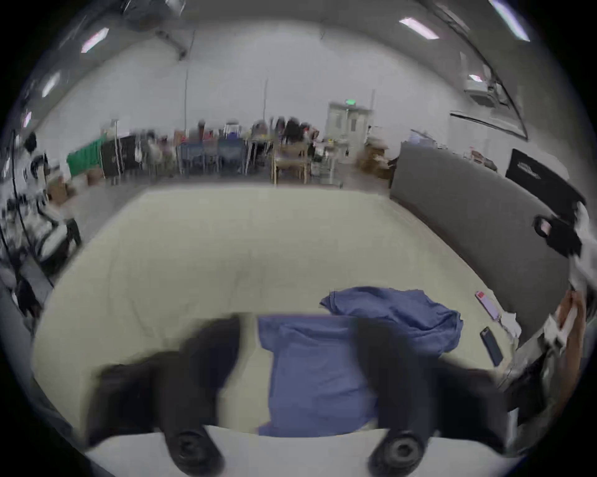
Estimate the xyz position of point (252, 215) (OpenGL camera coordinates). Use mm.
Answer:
(-221, 112, -812)

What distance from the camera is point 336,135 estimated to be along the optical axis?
5410mm

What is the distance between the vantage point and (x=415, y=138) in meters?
5.671

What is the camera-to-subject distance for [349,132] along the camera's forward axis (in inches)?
212.58

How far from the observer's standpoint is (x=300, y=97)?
437.8cm

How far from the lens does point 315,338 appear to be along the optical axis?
0.353 metres

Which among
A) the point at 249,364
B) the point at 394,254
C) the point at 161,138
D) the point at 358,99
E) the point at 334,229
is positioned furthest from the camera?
the point at 358,99

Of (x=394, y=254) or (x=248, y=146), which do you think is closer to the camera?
(x=394, y=254)

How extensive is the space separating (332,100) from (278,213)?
5.905 meters

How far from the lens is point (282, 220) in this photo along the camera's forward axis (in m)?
0.802

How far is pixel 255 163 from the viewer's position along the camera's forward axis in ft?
13.184

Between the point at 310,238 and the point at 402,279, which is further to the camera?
the point at 310,238

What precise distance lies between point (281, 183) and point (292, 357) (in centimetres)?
293.2

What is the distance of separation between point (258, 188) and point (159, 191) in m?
0.783

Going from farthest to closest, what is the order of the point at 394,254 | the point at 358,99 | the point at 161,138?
1. the point at 358,99
2. the point at 161,138
3. the point at 394,254

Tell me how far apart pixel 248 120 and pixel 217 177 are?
9.466ft

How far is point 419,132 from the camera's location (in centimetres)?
550.6

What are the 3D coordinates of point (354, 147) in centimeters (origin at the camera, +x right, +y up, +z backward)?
(207.2, 340.4, -575.7)

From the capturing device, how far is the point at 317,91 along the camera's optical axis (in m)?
4.320

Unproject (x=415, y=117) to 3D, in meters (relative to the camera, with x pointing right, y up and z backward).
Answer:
(4.801, 5.047, -5.083)

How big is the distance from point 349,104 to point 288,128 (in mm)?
4213

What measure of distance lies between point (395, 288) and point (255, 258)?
0.475 metres

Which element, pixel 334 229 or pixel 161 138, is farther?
pixel 161 138
